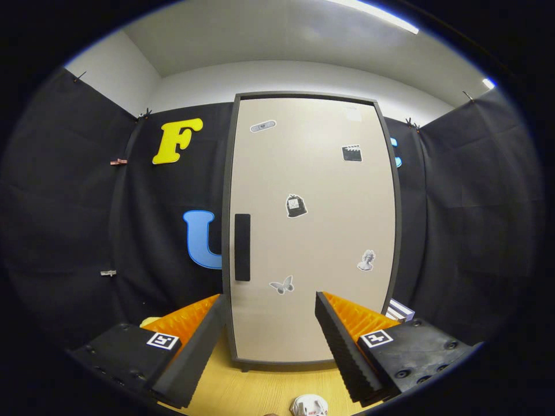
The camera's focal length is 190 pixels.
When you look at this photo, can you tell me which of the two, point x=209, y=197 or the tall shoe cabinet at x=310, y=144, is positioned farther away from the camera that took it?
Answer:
point x=209, y=197
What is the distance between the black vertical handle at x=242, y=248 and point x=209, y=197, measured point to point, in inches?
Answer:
21.9
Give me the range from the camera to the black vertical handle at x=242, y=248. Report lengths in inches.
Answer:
13.7
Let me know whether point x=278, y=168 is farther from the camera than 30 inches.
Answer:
no
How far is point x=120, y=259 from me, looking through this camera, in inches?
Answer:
28.1
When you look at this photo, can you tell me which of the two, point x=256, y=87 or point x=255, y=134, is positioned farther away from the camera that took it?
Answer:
point x=256, y=87
